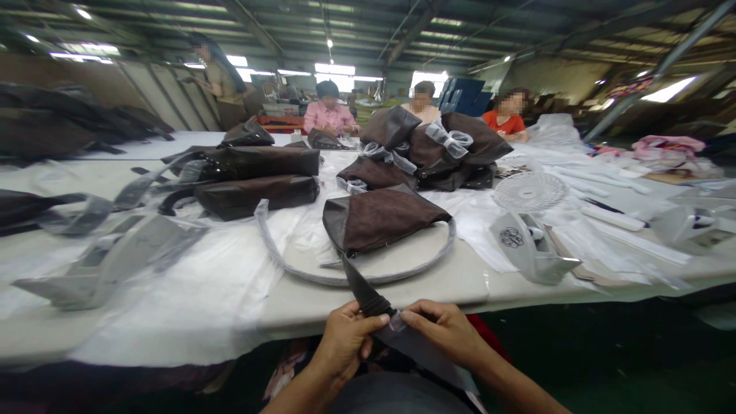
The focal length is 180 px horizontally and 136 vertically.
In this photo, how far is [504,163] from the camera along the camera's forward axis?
0.90 meters

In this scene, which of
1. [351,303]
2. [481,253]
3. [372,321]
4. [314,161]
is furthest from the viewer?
[314,161]

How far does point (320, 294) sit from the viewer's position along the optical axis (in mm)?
349

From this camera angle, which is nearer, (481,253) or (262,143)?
(481,253)

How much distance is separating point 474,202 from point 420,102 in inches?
53.04

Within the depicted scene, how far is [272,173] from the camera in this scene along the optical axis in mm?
582

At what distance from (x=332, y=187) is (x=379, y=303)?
1.804ft

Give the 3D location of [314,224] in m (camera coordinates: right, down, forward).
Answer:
(-0.161, 0.074, 0.529)

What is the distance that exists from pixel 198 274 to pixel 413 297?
43.0 cm

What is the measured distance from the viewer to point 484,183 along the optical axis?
0.76 meters

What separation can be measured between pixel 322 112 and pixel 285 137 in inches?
22.26

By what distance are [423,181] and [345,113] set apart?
1399mm

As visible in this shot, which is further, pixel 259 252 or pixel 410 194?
pixel 410 194

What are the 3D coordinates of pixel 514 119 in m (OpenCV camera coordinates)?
(1.331, -1.035, 1.636)

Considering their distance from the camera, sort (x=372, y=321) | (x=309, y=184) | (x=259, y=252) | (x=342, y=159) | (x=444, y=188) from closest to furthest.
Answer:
(x=372, y=321) → (x=259, y=252) → (x=309, y=184) → (x=444, y=188) → (x=342, y=159)

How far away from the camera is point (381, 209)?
45.1 cm

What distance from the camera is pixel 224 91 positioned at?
178.3cm

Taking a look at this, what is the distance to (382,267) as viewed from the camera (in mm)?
417

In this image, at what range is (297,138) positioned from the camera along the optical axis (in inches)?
49.47

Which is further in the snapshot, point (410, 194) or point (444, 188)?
point (444, 188)

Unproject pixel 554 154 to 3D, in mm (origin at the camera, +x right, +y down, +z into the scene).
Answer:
(1321, -485, 1279)

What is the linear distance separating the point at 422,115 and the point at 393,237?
1610mm

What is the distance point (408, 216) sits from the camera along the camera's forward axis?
46.0 centimetres
